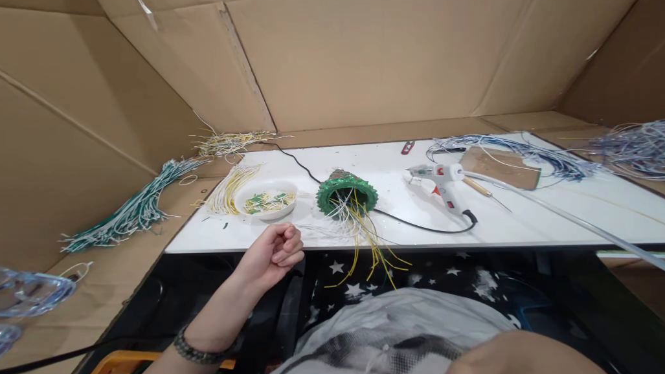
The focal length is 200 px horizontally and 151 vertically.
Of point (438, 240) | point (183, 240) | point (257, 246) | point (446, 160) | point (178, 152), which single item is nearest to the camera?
point (257, 246)

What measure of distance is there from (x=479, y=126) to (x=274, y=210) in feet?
2.274

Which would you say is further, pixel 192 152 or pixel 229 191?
pixel 192 152

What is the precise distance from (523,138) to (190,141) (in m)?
0.955

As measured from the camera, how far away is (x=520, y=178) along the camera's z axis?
0.402 meters

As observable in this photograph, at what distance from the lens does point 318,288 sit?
0.445 meters

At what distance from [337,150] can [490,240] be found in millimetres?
444

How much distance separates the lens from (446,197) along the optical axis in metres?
0.345

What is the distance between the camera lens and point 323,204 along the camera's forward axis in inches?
13.30

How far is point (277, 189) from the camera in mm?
424

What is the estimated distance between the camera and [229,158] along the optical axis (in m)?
0.602

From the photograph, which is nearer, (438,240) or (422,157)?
(438,240)

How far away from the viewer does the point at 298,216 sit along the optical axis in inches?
15.09

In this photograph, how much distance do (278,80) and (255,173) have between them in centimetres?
39.0

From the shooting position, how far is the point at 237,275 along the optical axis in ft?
0.830

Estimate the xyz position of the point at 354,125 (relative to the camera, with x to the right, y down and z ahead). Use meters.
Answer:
(0.083, -0.303, 0.741)

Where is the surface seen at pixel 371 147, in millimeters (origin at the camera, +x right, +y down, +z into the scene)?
(113, -154, 589)

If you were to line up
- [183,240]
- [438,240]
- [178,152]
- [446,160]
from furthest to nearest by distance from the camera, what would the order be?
[178,152]
[446,160]
[183,240]
[438,240]

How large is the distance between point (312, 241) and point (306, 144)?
0.443 metres

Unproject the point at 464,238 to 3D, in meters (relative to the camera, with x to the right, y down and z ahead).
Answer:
(0.198, 0.102, 0.312)

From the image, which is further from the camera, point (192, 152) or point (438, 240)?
point (192, 152)

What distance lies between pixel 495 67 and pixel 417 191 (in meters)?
0.575

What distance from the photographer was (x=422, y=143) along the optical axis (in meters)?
0.569
